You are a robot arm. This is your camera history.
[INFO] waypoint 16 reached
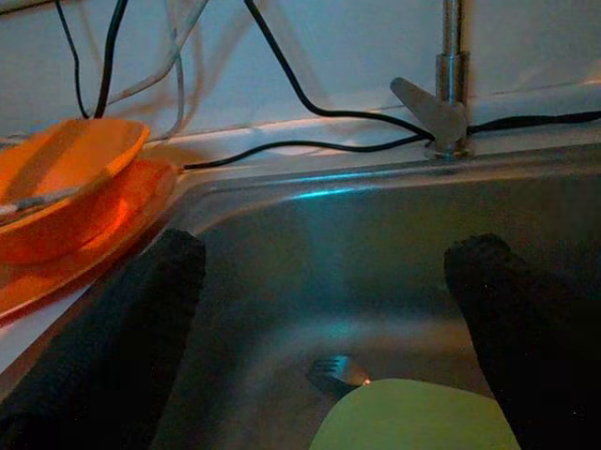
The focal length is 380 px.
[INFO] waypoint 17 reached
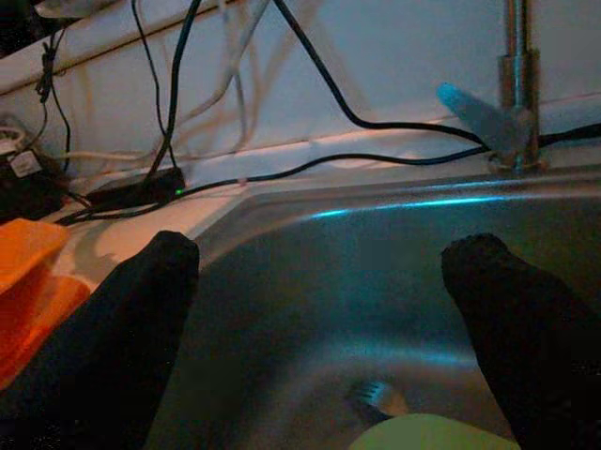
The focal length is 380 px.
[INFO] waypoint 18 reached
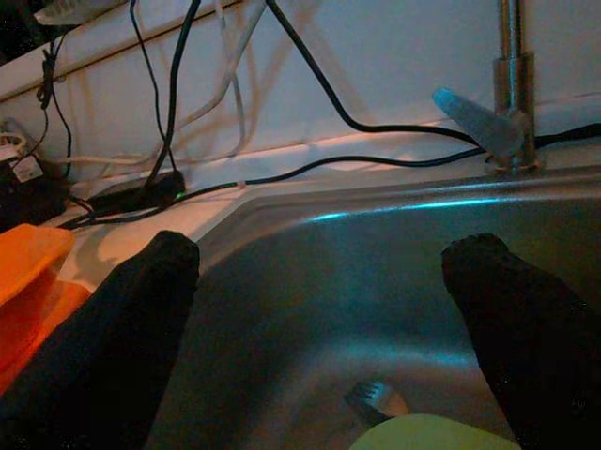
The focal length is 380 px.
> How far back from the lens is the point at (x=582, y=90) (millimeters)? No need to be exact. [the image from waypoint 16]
358 millimetres.
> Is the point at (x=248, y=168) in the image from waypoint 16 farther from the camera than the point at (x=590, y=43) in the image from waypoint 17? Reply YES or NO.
YES.
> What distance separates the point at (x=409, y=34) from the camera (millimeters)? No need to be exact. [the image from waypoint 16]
340 millimetres.
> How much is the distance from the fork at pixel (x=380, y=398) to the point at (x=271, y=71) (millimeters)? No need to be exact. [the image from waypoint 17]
344 millimetres.
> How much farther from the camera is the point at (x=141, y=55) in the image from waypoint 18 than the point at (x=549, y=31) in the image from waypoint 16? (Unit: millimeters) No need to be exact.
119 millimetres.
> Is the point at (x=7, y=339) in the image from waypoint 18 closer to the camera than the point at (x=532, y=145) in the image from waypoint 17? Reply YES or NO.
YES.
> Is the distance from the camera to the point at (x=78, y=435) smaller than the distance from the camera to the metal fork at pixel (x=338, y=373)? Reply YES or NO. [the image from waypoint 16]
YES.
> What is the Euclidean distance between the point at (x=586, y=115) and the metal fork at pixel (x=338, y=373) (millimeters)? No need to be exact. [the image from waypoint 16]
348 millimetres.
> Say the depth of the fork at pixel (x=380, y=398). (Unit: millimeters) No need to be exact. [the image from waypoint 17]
342 millimetres.
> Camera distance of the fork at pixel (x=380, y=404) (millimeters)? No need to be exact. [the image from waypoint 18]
341 millimetres.
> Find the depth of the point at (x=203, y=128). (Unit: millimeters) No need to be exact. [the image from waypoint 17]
482 millimetres.
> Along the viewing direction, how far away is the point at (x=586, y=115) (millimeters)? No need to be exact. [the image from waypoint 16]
361 millimetres.
